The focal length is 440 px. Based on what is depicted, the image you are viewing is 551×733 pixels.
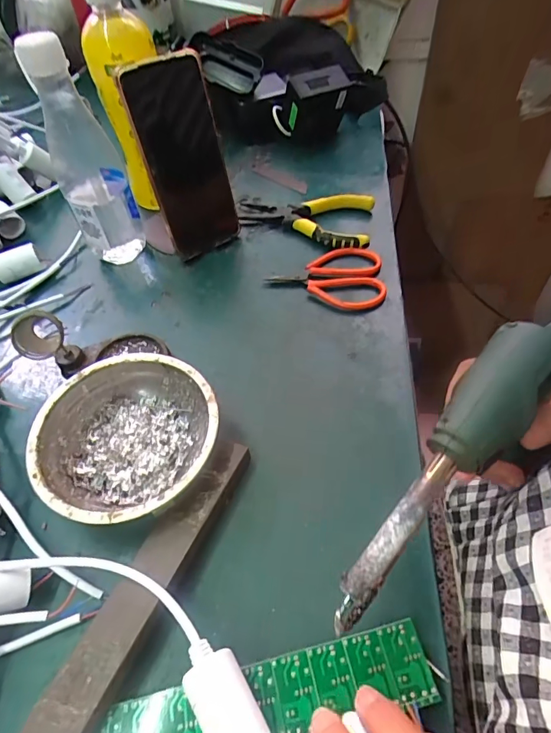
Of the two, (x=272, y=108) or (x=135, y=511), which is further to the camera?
(x=272, y=108)

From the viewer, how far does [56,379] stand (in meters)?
0.373

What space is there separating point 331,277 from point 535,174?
1.813ft

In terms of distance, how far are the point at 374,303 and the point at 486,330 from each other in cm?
79.7

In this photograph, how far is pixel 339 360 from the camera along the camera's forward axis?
1.246ft

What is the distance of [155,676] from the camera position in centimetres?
25.0

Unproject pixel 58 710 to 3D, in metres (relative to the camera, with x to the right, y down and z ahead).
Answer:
(-0.110, 0.175, 0.221)

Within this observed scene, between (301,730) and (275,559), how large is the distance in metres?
0.089

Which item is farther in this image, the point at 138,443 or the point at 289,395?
the point at 289,395

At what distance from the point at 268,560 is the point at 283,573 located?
0.012 metres

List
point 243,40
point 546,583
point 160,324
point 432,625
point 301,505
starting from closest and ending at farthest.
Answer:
point 546,583, point 432,625, point 301,505, point 160,324, point 243,40

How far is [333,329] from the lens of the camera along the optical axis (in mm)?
402

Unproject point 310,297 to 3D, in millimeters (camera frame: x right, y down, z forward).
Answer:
(34, -67, 425)

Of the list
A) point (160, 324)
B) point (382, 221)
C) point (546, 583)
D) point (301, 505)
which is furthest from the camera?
point (382, 221)

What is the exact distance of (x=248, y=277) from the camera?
44.7cm

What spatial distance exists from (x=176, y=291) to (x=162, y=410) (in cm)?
14.0

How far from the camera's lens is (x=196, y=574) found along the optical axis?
0.913 ft

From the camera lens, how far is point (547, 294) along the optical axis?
966mm

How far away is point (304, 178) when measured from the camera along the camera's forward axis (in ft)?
1.704

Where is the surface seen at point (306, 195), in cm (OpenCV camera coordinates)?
(3.6, -19.9, 51.1)

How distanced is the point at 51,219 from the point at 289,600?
0.518 metres

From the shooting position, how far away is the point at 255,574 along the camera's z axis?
28.1 cm

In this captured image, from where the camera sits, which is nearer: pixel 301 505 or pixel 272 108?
pixel 301 505
